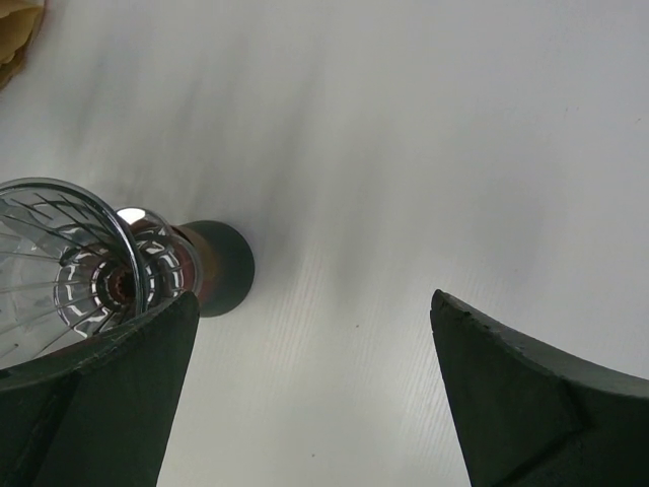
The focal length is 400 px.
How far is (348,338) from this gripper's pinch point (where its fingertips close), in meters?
0.22

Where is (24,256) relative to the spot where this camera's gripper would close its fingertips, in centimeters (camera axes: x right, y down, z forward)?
(-15.0, -1.5, 5.2)

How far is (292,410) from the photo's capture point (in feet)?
1.20

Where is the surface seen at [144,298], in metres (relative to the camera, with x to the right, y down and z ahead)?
(-0.078, 0.022, 0.171)

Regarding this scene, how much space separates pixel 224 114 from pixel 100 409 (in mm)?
341

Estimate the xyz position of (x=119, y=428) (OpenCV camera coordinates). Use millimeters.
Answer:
(-47, 41, 89)

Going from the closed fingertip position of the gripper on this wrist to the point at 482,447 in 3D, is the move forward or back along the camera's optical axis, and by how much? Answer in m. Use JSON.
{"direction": "back", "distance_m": 0.046}

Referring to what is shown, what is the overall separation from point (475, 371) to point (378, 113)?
11.80 inches

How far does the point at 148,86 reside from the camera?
38.7 centimetres

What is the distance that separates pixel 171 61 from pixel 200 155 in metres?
0.10

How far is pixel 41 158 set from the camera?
39.7 cm

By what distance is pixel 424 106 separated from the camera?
1.179ft

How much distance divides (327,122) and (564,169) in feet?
0.70

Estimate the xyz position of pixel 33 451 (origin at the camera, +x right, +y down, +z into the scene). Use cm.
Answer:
(-4.7, 3.3, 6.3)

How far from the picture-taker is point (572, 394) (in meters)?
0.07

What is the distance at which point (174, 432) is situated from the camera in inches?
14.83

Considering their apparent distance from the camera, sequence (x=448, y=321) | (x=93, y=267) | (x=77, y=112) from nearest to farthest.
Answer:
(x=448, y=321)
(x=93, y=267)
(x=77, y=112)

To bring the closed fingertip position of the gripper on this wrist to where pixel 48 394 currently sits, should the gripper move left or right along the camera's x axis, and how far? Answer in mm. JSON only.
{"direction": "left", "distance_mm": 43}

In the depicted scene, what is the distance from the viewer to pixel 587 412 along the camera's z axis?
0.208 feet

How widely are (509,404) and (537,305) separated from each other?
11.60 inches

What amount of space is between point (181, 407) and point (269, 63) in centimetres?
33.8

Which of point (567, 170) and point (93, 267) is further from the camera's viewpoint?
point (567, 170)

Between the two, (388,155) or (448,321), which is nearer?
(448,321)

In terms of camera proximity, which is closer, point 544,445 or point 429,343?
point 544,445

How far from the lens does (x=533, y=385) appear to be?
3.11 inches

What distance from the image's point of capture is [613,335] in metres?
0.34

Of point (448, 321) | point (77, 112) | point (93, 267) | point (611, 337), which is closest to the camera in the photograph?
point (448, 321)
